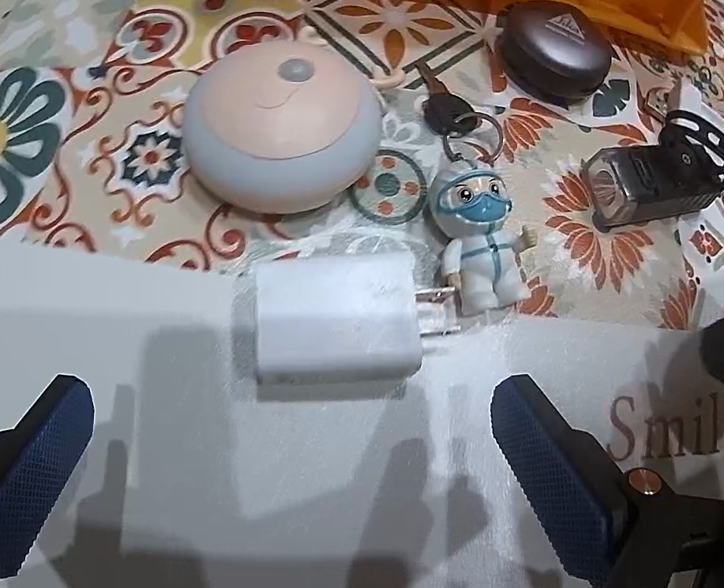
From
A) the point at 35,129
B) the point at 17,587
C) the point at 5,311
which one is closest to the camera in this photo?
the point at 17,587

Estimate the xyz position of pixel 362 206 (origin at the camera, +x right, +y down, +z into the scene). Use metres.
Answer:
(0.001, -0.031, 0.173)

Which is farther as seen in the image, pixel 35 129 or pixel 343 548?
pixel 35 129

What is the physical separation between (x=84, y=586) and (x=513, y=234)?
0.642 ft

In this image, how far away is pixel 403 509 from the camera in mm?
142

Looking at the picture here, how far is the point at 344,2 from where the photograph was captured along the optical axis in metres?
0.211

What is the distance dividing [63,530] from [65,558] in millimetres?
10

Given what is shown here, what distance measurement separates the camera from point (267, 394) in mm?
149

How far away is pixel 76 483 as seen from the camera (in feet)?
0.431

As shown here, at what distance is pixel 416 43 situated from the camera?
8.10 inches

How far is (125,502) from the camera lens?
13.2cm

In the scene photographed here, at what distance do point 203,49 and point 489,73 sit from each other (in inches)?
5.27

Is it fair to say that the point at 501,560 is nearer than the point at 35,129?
Yes

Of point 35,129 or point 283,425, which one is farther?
point 35,129

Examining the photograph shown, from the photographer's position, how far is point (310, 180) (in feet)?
0.490

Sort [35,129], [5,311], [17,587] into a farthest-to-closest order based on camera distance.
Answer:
[35,129], [5,311], [17,587]

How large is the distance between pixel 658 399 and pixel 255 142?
175 millimetres

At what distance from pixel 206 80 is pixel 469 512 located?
6.73 inches

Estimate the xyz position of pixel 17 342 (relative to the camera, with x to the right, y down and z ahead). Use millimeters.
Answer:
(-122, 21, 143)

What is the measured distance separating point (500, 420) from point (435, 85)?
0.475 feet

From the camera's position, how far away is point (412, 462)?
14.7cm

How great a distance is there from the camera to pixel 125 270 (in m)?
0.157

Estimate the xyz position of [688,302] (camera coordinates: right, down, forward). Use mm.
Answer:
(142, 8, 176)
